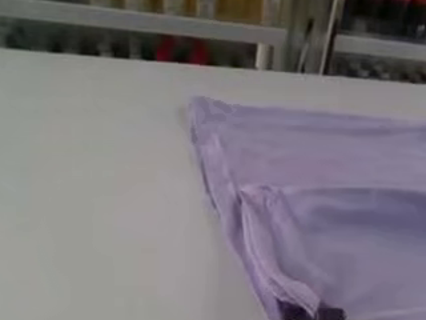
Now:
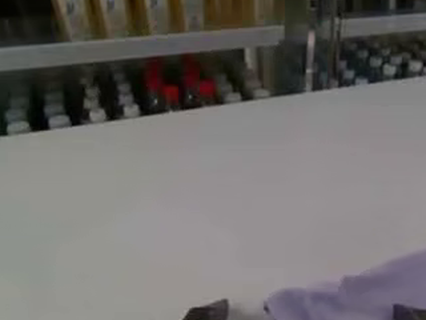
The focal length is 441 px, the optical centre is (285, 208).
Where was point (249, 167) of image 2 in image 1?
[175, 104]
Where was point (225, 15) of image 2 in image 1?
[236, 10]
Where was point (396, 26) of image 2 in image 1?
[393, 51]
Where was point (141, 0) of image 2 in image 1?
out of view
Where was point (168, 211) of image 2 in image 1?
[93, 116]
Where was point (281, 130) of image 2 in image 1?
[218, 87]
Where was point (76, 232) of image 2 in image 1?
[15, 113]
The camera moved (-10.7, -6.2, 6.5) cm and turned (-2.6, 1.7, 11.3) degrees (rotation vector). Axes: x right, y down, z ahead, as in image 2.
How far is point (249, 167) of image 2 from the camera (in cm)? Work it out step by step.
Same point in image 1: (175, 104)
Lens distortion: small
Corrected for the turn = (175, 104) rotated by (2.6, -1.7, -11.3) degrees = (139, 107)
Shift in x = 139 - 249 = -110 px
Pixels from centre = 139 - 285 = -146 px
Depth = (focal length · move right - pixels from centre · move ahead) / shift = (441 · (-10.7) - (-146) · 6.5) / (-110) = (-4718.7 - (-949)) / (-110) = -3769.7 / (-110) = 34.3 cm
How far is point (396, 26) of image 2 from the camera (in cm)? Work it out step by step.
Same point in image 1: (393, 51)
Lens distortion: small
Corrected for the turn = (393, 51) rotated by (2.6, -1.7, -11.3) degrees = (346, 12)
Shift in x = 346 - 396 = -50 px
Pixels from centre = 346 - 285 = 61 px
Depth = (focal length · move right - pixels from centre · move ahead) / shift = (441 · (-10.7) - 61 · 6.5) / (-50) = (-4718.7 - 396.5) / (-50) = -5115.2 / (-50) = 102.3 cm
